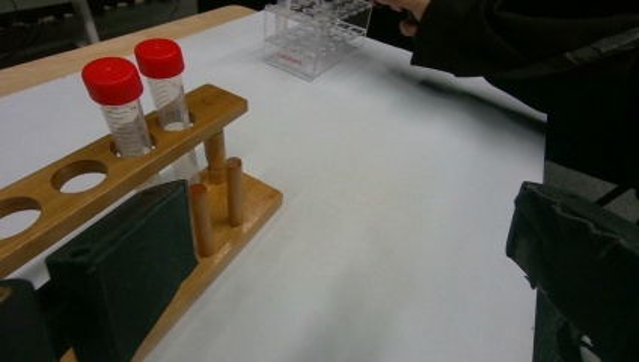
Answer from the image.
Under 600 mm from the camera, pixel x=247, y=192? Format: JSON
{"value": true}

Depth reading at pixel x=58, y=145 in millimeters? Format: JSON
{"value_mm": 283}

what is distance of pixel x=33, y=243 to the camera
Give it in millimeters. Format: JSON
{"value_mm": 128}

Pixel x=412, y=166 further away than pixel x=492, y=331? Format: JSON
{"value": true}

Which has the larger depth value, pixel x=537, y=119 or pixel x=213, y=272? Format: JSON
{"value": "pixel x=537, y=119"}

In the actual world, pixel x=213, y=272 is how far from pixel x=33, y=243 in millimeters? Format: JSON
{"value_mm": 98}

